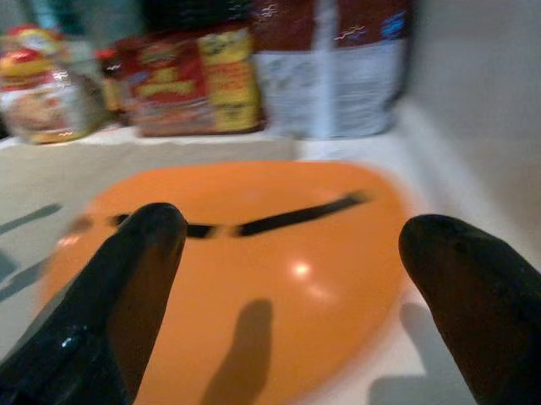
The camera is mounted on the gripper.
**With the point at (71, 230) as zero, what's the depth of the point at (316, 108)? Reply in plain English.**
The point at (316, 108) sits deeper in the scene than the point at (71, 230), by 14.4 cm.

**How far is the point at (428, 280) from where the picture was taken? Reply in plain English.**
The camera is separated from the point at (428, 280) by 8.7 cm.

**Which of the point at (266, 358) and the point at (138, 243) is the camera farther from? Reply in plain English.**
Comparing how far the point at (266, 358) and the point at (138, 243) are from the camera, the farther is the point at (266, 358).

